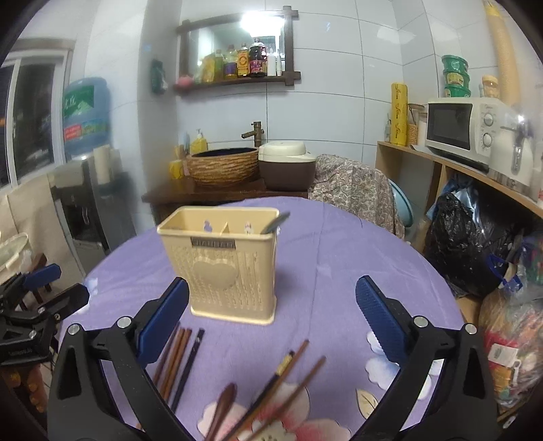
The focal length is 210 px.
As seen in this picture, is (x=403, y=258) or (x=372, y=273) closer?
(x=372, y=273)

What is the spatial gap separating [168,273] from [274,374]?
0.281 m

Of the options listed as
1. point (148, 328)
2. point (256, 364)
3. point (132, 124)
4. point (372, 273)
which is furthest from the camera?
point (132, 124)

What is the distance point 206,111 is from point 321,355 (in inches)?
51.59

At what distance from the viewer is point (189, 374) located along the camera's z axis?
7.64 inches

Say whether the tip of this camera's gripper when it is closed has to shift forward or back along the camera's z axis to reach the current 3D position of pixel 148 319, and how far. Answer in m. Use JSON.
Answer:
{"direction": "back", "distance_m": 0.063}

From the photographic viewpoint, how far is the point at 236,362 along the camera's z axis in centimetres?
21.7

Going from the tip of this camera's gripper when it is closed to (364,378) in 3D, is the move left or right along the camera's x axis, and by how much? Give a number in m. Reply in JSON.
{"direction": "right", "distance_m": 0.113}

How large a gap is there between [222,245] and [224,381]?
171 millimetres

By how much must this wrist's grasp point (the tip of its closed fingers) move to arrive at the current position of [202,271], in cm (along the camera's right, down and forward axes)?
(-8.6, 2.7, 10.8)

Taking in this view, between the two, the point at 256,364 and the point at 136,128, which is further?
the point at 136,128

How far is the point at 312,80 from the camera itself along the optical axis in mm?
1009

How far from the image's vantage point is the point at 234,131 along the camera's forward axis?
3.828 feet

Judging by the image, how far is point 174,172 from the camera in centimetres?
110.1

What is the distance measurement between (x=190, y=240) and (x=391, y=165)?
1.330 m

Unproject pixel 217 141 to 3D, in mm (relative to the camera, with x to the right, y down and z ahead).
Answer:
(-338, -476, 1195)

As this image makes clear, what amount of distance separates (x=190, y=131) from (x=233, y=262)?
1218mm

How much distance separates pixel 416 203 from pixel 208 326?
1.195 m

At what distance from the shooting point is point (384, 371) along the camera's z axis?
0.603 ft

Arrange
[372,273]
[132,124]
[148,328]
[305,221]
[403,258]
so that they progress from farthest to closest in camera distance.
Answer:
[132,124], [305,221], [403,258], [372,273], [148,328]

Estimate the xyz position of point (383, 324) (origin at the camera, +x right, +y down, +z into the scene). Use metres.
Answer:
(0.050, 0.048, 0.076)

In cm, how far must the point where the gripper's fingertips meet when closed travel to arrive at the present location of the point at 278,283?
23.9

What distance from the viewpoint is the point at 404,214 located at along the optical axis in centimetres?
93.4

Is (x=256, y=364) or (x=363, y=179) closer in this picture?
(x=256, y=364)

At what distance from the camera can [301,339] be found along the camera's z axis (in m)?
0.250

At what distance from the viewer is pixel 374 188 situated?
79.2 cm

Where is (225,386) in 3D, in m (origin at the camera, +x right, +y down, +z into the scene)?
(-0.056, 0.199, 0.184)
